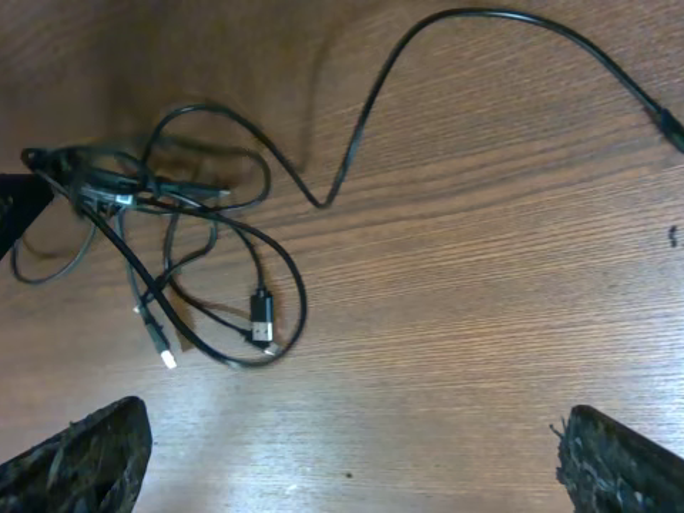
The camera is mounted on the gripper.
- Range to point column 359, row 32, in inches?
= 10
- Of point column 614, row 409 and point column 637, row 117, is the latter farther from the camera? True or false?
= false
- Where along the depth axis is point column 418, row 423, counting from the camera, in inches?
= 12
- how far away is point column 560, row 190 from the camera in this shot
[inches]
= 9
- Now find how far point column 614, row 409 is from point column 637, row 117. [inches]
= 6
